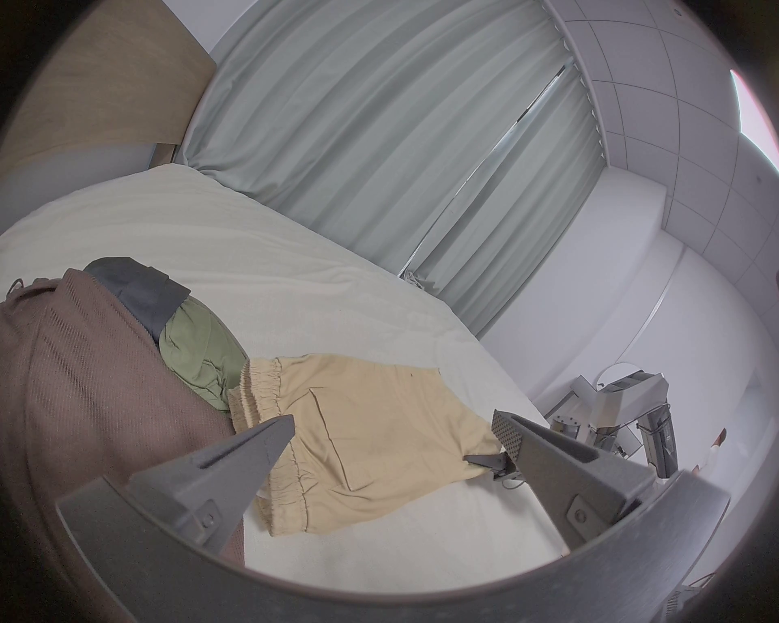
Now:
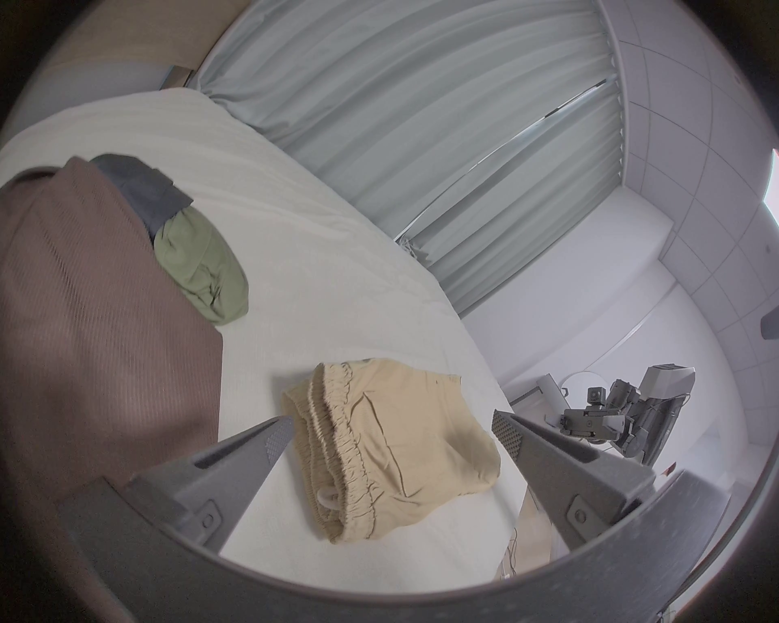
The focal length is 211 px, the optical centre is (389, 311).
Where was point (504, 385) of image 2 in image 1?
[536, 396]
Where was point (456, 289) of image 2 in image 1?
[469, 311]
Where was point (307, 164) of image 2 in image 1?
[302, 220]
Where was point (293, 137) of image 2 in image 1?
[284, 196]
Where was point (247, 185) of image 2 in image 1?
[243, 258]
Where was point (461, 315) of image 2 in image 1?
[479, 336]
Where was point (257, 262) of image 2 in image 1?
[260, 339]
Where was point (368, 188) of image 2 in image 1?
[363, 232]
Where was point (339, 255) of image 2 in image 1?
[342, 310]
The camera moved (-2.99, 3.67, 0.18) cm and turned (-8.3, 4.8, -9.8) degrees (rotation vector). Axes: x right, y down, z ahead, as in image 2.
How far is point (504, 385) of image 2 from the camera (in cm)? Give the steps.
Same point in image 1: (536, 396)
Lens distortion: too large to triangulate
Estimated depth ≈ 210.6 cm
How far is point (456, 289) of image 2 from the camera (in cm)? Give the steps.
Same point in image 1: (469, 311)
Lens distortion: small
Corrected for the turn = (469, 311) rotated by (8.3, -4.8, 9.8) degrees = (451, 293)
Disparity in x = 451 - 456 = -5 px, too small to triangulate
Estimated depth ≈ 198.3 cm
